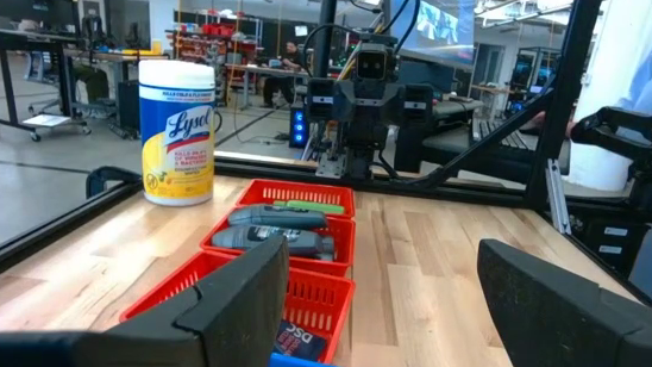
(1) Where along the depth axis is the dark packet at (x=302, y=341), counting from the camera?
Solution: 33.5 centimeters
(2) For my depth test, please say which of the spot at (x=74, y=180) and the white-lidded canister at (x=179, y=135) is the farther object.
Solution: the spot at (x=74, y=180)
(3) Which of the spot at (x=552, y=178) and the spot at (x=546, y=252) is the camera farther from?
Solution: the spot at (x=552, y=178)
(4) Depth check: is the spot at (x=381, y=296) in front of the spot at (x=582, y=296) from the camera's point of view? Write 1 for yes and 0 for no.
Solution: 0
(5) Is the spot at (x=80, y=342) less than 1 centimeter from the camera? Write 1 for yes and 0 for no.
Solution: 0
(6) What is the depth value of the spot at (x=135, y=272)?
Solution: 44.1 centimeters
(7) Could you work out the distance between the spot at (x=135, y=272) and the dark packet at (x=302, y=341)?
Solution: 22.3 centimeters
